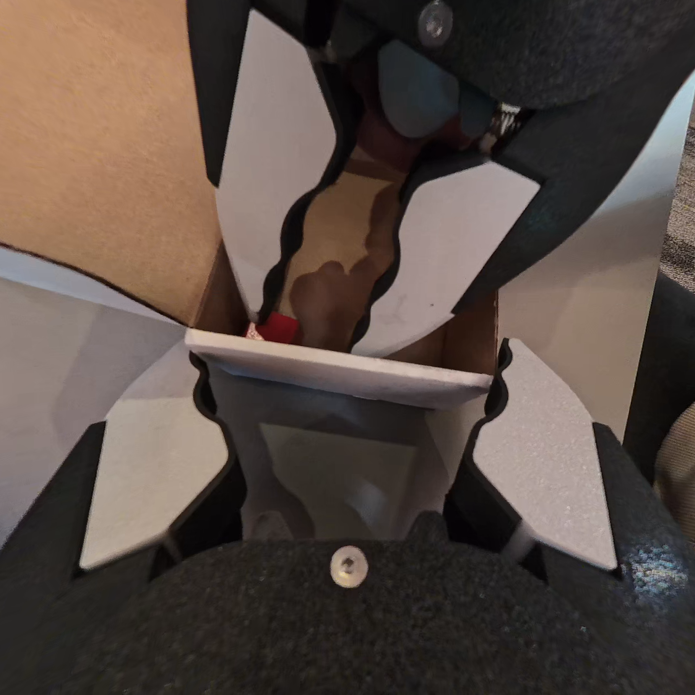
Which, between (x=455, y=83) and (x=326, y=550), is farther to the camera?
(x=455, y=83)

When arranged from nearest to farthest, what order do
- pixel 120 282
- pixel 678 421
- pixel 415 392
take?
1. pixel 120 282
2. pixel 415 392
3. pixel 678 421

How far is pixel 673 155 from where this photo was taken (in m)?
0.218

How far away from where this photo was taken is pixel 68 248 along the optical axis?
0.306ft

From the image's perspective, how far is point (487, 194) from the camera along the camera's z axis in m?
0.074

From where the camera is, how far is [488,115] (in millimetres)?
65

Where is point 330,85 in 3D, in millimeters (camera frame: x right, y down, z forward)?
(-4, -60, 72)

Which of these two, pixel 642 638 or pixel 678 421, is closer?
pixel 642 638

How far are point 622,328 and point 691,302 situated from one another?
0.187 m

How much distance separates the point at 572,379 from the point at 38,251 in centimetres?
22.5

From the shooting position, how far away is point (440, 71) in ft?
0.243

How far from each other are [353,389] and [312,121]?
0.094m

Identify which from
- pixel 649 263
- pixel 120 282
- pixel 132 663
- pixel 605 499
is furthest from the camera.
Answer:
pixel 649 263

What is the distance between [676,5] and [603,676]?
0.316 ft

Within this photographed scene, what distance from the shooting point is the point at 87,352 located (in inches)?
5.96

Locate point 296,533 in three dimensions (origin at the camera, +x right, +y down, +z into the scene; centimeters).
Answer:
(-2.2, 8.1, 13.3)

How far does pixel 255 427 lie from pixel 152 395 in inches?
2.46

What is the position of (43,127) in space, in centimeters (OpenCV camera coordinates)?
(-9.2, -6.6, 9.7)

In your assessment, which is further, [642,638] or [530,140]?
[530,140]

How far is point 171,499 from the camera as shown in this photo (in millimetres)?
63

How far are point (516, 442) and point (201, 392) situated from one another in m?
0.087

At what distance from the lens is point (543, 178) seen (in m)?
0.070

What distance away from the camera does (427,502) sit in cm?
14.0
